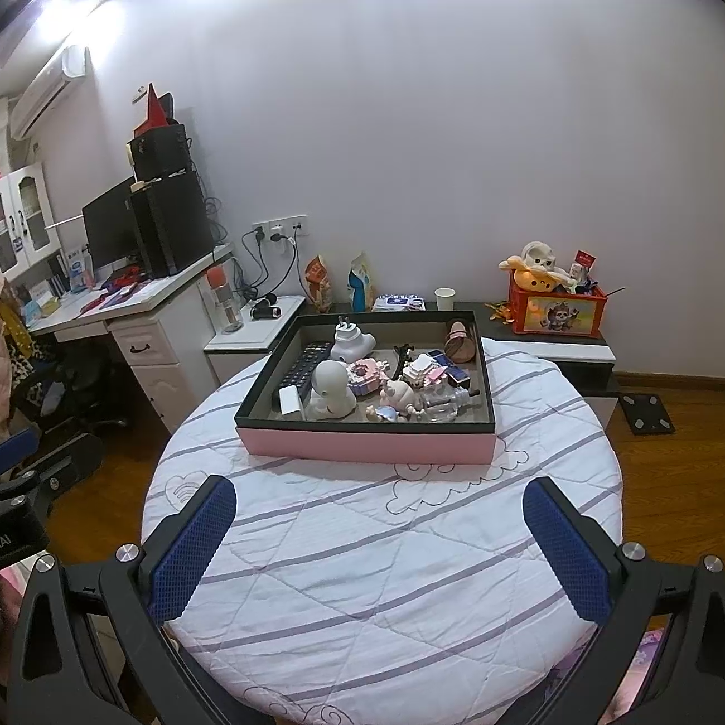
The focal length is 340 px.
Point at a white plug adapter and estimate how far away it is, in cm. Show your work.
Pixel: (349, 341)
Edges: (334, 340), (374, 348)
Size in pixels = sqrt((374 - 334)^2 + (348 - 340)^2) = 41 px
Actual size: about 5.9 cm
Depth = focal length * actual size / size in pixels = 340 * 5.9 / 41 = 48.9 cm
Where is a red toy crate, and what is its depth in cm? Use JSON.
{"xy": [556, 312], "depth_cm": 101.2}
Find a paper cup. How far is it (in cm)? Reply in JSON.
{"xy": [445, 298], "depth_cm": 118.1}
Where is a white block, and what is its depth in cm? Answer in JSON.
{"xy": [290, 400], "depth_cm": 39.8}
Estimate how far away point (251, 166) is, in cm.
109.5
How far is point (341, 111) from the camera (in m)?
0.933
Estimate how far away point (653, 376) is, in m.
1.304
